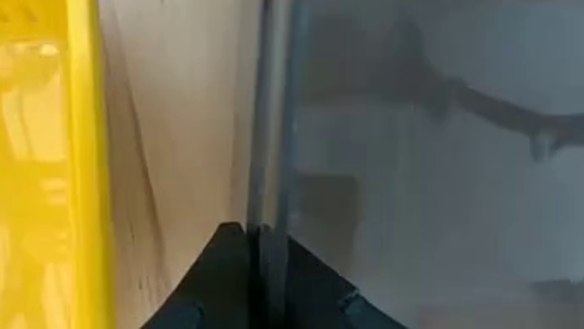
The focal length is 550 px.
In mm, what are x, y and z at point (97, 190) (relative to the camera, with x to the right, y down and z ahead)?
(-39, 5, 105)

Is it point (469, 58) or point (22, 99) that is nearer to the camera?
point (22, 99)

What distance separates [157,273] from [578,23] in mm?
163

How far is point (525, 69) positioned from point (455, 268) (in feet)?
0.233

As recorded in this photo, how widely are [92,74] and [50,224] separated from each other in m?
0.081

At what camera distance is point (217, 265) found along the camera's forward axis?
0.084 metres

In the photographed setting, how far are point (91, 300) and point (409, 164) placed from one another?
120 mm

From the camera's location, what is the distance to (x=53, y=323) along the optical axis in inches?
6.58

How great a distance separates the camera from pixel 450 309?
20.2cm

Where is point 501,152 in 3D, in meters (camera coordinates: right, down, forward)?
(0.069, -0.004, 0.200)

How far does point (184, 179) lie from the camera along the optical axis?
0.178m

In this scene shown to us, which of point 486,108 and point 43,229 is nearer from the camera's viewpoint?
point 43,229

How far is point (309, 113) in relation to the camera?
183 mm

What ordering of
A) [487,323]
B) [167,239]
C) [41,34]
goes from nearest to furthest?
[41,34], [167,239], [487,323]

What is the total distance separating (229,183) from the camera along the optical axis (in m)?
0.181

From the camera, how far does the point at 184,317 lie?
0.066m

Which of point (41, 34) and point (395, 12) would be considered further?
point (395, 12)

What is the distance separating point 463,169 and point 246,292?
13.8 cm

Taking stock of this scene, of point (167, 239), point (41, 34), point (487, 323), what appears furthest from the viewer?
point (487, 323)

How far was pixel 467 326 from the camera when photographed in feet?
0.671

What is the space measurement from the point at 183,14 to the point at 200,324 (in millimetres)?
129

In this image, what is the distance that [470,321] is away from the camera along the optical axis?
0.205 metres

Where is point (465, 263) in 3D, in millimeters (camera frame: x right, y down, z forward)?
(58, 34, 202)
